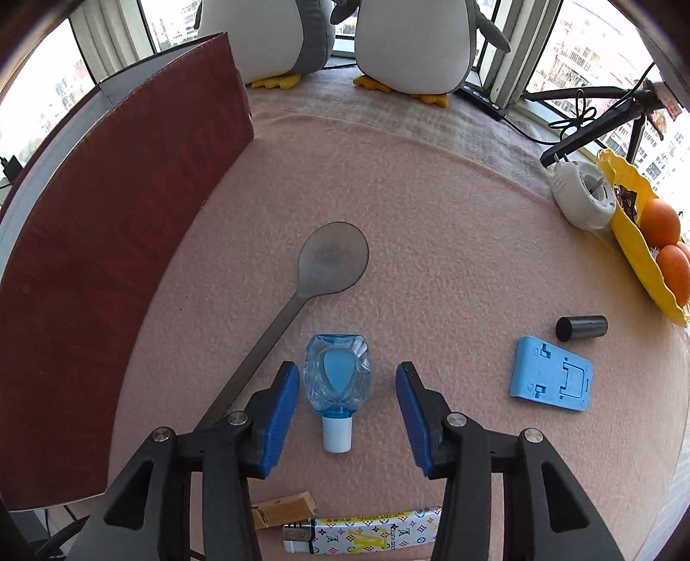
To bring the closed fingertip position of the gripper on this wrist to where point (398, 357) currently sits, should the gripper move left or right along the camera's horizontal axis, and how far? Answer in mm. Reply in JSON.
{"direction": "right", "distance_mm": 26}

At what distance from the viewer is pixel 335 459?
0.115 metres

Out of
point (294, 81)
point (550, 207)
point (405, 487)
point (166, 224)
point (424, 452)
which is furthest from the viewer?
point (294, 81)

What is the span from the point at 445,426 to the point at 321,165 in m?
0.176

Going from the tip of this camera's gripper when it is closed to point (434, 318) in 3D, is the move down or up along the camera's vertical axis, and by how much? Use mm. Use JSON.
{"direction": "up", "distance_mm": 26}

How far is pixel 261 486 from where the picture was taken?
0.354ft

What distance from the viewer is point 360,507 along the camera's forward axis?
10.6 centimetres

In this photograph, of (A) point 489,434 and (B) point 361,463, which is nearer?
(A) point 489,434

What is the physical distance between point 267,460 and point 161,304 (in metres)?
0.126

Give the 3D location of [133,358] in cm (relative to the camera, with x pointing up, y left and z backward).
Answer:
(-3.7, 13.5, -12.6)

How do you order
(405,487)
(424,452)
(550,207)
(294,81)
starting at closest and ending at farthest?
(424,452) → (405,487) → (550,207) → (294,81)

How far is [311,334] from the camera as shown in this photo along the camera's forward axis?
13.5cm

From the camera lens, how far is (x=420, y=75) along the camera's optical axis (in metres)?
0.183

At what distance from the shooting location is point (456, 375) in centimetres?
12.9

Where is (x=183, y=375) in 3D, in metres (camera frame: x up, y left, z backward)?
(-0.042, 0.091, -0.125)

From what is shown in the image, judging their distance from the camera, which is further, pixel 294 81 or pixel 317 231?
pixel 294 81

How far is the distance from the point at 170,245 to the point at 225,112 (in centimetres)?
9.9

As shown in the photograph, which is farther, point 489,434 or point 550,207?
point 550,207

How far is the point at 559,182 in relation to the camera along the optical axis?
0.158 m

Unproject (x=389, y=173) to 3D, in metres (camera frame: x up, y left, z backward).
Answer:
(0.089, -0.031, -0.172)

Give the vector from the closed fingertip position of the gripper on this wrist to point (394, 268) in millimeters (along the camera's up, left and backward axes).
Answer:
(54, -26, -19)

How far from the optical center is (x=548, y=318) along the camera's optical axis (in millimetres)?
140

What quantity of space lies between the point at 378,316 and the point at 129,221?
145 mm

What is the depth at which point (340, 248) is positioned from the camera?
148 millimetres

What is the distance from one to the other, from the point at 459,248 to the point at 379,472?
13.7 cm

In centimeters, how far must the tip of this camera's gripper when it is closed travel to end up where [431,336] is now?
4.8

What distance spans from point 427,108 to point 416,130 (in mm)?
53
